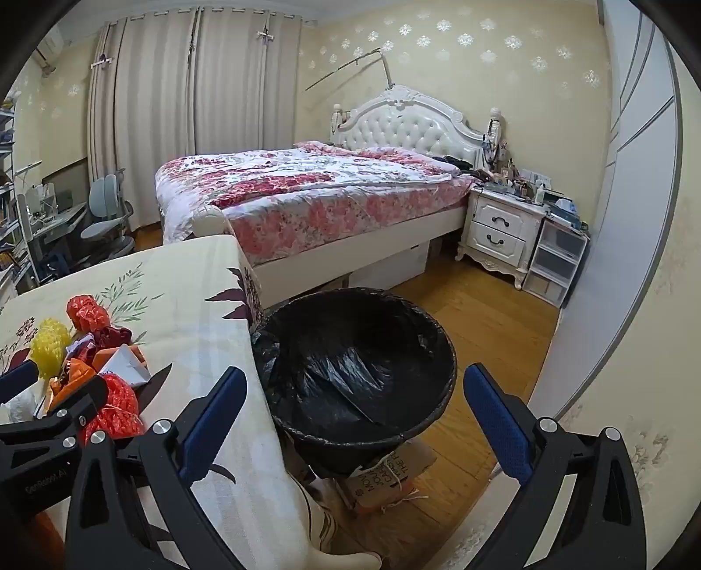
Input: For this image, determine the depth of pixel [550, 204]. Answer in a sentence.
Output: The camera is 1.33 meters from pixel [550, 204].
Input: camera to pixel [374, 83] distance pls
Answer in a sentence.
Output: The depth is 2.15 meters.
Input: Does pixel [535, 167] sit beyond the 3.7 meters mark from the camera?
Output: no
Input: How much distance separates the camera from pixel [305, 319]? Tell me briefly.
Output: Looks like 0.41 meters.
Input: How far does the camera sit from pixel [450, 280]? Tell me briefly.
Output: Maybe 1.63 meters.
Input: What is the direct line distance between pixel [550, 204] and pixel [192, 99]? Tell me briefly.
Output: Somewhere around 3.32 meters.
Input: From the camera, how far is pixel [192, 99]? Tell me briefly.
Output: Maybe 1.86 meters.
